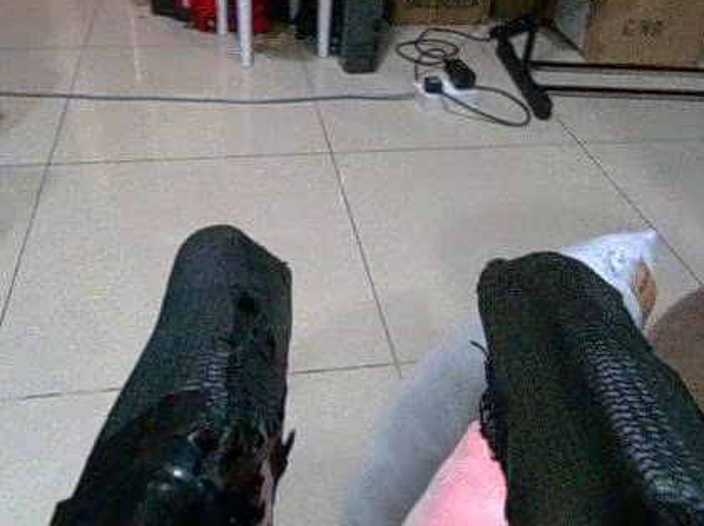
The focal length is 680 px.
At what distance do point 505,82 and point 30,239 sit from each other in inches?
42.84

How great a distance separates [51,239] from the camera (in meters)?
1.09

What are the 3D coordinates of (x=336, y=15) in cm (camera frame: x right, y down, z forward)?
(-3.6, -59.7, 158.8)

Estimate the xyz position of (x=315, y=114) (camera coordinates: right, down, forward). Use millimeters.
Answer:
(-79, -319, 1427)

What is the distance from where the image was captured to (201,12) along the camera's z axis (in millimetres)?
1644

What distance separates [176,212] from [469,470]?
81.9cm

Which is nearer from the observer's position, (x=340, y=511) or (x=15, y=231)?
(x=340, y=511)

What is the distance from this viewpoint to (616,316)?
7.7 cm

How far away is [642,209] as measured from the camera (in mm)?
1248

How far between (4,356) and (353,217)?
58.1 centimetres

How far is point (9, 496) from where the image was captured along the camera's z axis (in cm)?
78.9

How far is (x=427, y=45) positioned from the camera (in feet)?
5.61

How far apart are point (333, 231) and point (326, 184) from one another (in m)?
0.13

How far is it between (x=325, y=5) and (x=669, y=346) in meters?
1.24

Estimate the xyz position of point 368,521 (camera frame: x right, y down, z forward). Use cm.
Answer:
(1.6, 25.3, 68.4)

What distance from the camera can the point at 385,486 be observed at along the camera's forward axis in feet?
2.16

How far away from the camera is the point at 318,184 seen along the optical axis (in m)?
1.24

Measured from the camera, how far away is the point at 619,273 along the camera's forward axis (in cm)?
58.3
